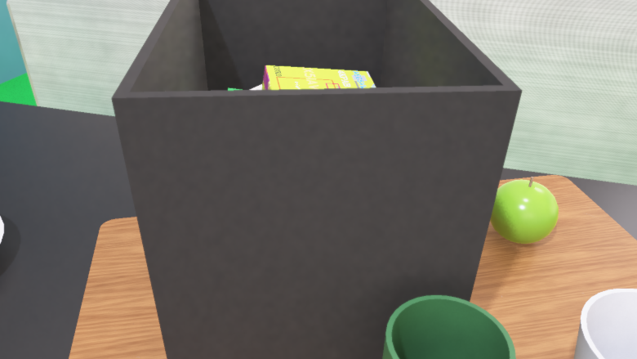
Kindly provide the distance between the point at <5, 86> and the point at <349, 235>. Give it in cm. Roughly is fine.
Answer: 272
what is distance between the point at <483, 346> and the point at <103, 168>
Give it in cm. Roughly is fine.
Answer: 48
Judging from the image, how far is the point at <301, 20> from the point at <518, 49>? Give it in cm. Roughly is fine.
Answer: 45
Can you see whether the point at <103, 168> or the point at <518, 49> is farther from the camera?
Answer: point at <518, 49>
The point at <349, 235> — depth? Give it in cm. Roughly is fine.
Answer: 30
